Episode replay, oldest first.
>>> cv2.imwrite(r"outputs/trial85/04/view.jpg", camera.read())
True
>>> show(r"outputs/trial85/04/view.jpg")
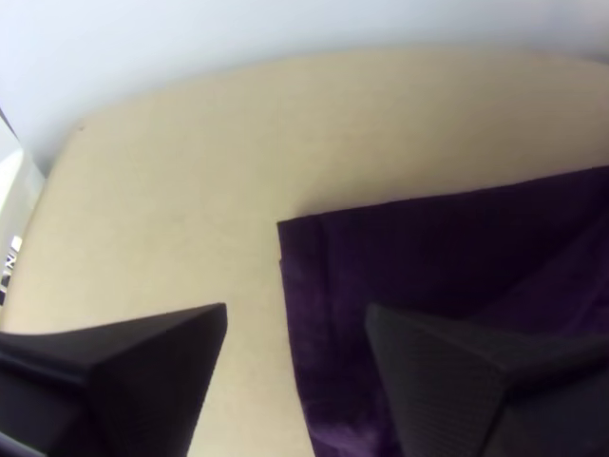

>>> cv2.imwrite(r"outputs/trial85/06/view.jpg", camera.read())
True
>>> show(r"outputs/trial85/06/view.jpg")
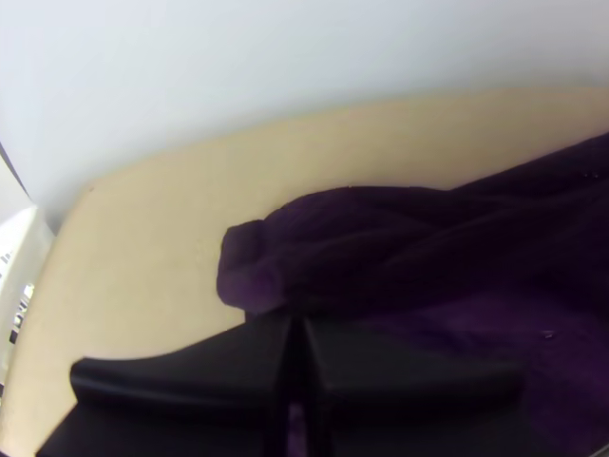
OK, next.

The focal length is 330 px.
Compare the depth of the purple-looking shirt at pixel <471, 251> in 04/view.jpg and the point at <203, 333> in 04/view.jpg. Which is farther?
the purple-looking shirt at pixel <471, 251> in 04/view.jpg

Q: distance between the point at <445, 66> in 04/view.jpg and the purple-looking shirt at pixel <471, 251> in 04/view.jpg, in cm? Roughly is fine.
21 cm

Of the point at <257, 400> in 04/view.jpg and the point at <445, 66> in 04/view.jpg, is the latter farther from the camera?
yep

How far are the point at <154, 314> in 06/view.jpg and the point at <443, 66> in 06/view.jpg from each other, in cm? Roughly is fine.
60 cm

